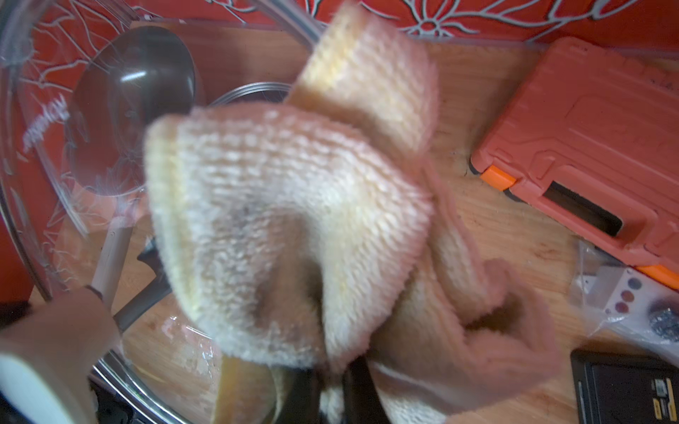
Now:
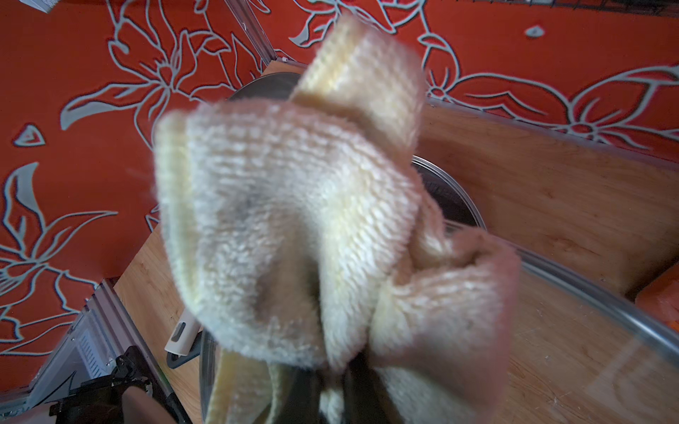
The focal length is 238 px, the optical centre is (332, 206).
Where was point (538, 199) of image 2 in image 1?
hidden
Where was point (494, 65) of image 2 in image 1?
out of view
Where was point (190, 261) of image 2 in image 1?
moved
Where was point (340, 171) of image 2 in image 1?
moved
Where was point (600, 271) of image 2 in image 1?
[452, 147]
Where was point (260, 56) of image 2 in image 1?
[119, 19]
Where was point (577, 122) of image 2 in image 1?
[422, 21]
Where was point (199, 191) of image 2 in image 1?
moved
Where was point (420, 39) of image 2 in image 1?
out of view
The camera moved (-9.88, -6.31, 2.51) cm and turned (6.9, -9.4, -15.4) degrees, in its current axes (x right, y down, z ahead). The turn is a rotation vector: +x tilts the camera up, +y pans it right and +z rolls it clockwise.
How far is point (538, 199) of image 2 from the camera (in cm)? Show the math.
In image 1: hidden, so can't triangulate
Estimated depth ≈ 36.4 cm
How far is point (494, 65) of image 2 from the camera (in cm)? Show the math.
In image 1: out of view, so can't triangulate
Estimated depth ≈ 37.3 cm
